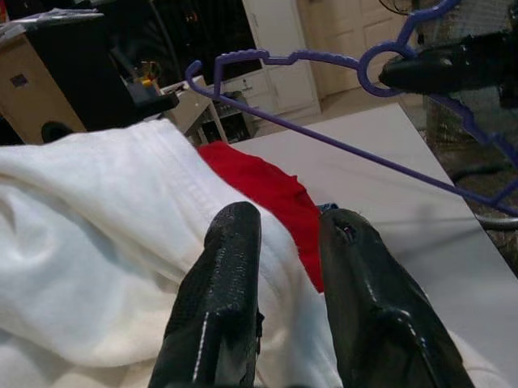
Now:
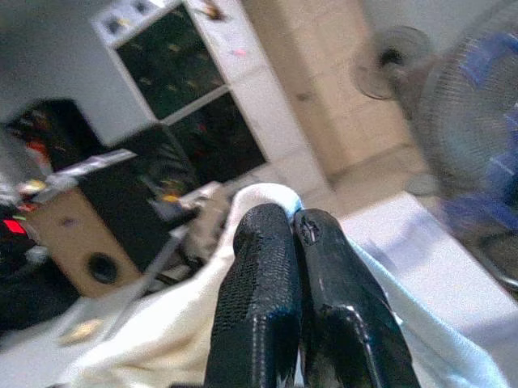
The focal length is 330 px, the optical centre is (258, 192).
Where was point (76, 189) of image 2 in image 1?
[24, 39]
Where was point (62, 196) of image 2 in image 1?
[10, 47]
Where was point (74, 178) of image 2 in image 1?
[22, 25]
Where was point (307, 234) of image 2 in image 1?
on the gripper
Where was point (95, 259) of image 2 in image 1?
[50, 128]
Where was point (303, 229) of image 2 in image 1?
on the gripper
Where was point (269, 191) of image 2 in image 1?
moved
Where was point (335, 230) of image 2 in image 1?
on the gripper
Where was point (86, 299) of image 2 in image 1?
hidden
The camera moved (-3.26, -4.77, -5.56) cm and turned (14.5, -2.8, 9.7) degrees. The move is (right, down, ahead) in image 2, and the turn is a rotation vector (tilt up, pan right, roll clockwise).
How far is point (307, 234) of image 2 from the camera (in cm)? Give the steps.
Match in image 1: it moves with the camera, so can't triangulate
Depth ≈ 7.8 cm
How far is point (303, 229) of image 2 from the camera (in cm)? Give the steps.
Match in image 1: it moves with the camera, so can't triangulate
Depth ≈ 8.1 cm
